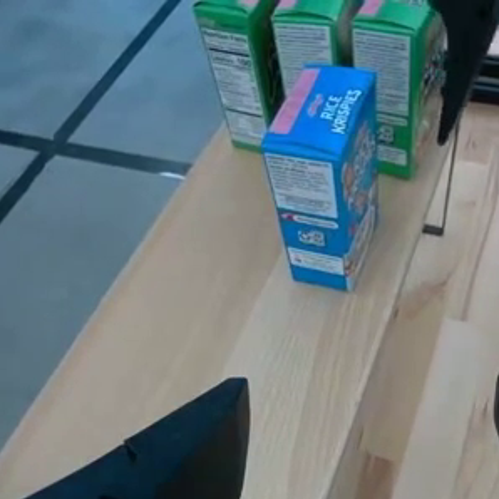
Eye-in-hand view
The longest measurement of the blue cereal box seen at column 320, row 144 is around 13.3 cm.
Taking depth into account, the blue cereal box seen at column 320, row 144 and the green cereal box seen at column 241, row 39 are 14.3 cm apart.
